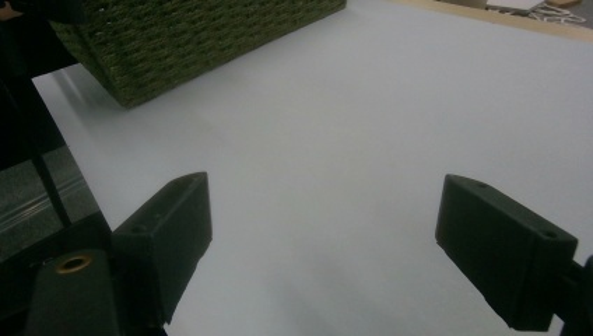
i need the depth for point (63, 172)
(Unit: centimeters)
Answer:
108.0 centimeters
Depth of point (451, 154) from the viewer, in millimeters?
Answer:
248 millimeters
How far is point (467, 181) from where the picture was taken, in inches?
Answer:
3.5 inches
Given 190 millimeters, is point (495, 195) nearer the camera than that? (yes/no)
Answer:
yes
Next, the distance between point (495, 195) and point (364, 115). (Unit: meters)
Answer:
0.222 meters
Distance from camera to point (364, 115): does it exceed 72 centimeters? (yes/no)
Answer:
no
